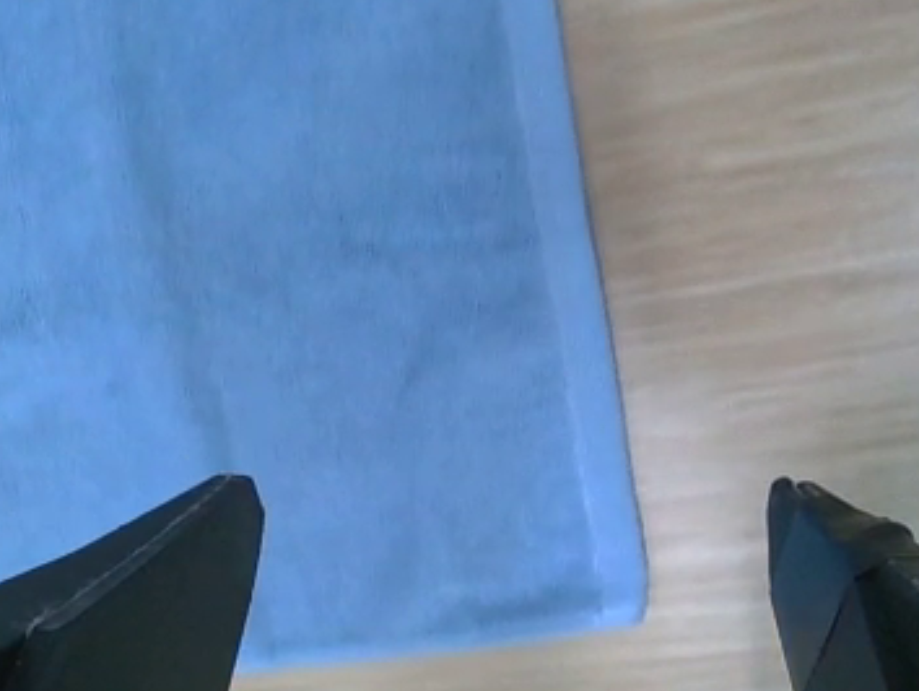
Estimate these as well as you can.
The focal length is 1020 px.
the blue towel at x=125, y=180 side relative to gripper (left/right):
left
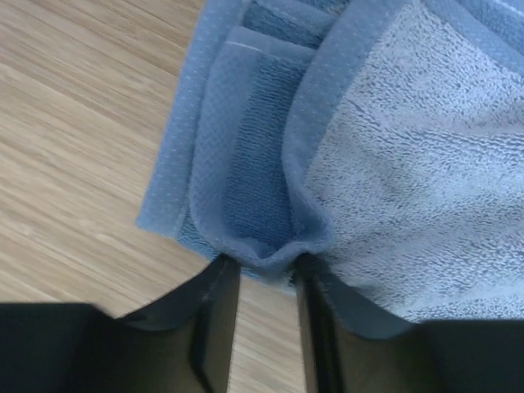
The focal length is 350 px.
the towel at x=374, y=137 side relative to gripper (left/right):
right
